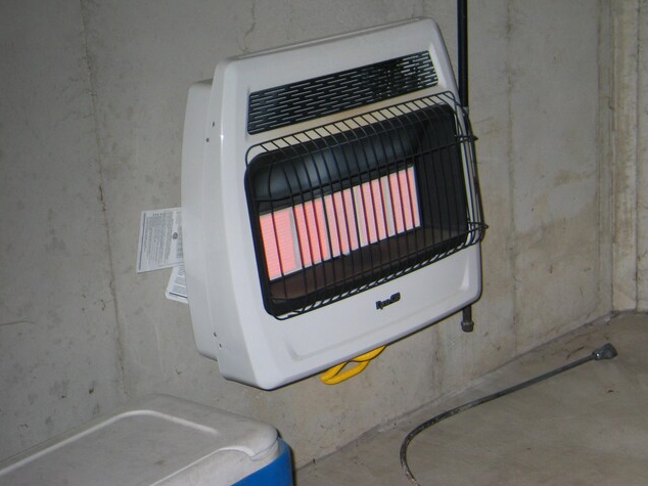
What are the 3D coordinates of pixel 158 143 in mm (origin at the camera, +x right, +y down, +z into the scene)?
(-324, -195, 1732)

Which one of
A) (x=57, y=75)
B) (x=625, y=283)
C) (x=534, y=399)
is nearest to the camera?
(x=57, y=75)

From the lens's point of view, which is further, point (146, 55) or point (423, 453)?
point (423, 453)

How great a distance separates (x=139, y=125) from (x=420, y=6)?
0.86 m

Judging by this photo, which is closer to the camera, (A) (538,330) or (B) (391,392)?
(B) (391,392)

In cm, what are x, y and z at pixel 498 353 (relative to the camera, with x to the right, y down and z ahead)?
(52, 33, 264)

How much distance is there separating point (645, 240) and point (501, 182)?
27.8 inches

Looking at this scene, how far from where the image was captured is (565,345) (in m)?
2.78

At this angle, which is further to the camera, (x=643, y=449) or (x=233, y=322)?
(x=643, y=449)

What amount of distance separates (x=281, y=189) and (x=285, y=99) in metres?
0.16

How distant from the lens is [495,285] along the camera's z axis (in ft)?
8.44

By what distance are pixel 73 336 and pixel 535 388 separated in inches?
54.3

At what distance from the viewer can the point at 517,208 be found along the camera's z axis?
2587mm

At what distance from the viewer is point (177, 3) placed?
67.9 inches

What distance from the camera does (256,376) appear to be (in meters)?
1.63

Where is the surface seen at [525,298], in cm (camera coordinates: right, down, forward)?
(62, 17, 269)

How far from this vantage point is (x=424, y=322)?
1.87 metres

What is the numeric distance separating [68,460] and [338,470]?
880 millimetres

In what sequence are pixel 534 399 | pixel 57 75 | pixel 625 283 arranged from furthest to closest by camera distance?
pixel 625 283
pixel 534 399
pixel 57 75

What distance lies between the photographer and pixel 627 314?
117 inches

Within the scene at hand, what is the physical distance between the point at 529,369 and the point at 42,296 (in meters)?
1.55

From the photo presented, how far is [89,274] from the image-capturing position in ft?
5.43

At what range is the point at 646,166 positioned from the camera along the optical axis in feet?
9.34
